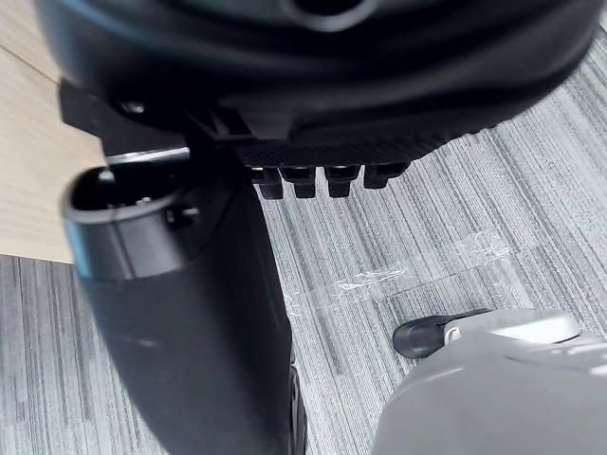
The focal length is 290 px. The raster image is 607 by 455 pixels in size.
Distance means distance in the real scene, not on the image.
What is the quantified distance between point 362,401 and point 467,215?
0.436 metres

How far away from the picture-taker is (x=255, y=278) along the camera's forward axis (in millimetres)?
64

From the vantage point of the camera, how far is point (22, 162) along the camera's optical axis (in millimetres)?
398

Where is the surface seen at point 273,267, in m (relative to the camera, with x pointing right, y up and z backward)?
(-0.010, -0.010, -0.079)

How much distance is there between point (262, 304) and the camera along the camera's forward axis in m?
0.067

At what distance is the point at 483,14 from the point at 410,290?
0.599m

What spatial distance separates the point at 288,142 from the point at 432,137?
0.110ft

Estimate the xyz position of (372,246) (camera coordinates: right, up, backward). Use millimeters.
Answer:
(136, -34, -629)

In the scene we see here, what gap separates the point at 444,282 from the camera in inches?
22.87

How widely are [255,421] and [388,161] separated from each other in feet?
0.248

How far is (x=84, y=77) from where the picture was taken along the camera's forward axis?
1.81 inches

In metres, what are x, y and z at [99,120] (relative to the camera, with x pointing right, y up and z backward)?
(-0.037, 0.019, -0.049)

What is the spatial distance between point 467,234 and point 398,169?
56.4 centimetres

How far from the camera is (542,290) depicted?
21.16 inches

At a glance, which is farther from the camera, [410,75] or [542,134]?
[542,134]

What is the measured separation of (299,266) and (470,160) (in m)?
0.439

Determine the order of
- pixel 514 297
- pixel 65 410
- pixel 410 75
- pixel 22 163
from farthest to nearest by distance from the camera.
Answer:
pixel 65 410 > pixel 514 297 > pixel 22 163 > pixel 410 75

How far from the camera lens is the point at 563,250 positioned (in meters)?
0.541

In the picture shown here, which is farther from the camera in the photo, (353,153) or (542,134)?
(542,134)

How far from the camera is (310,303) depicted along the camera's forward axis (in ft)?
2.084

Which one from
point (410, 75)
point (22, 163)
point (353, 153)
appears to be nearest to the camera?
point (410, 75)

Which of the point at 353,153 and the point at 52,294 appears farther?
the point at 52,294

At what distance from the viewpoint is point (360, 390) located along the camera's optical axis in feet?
1.910
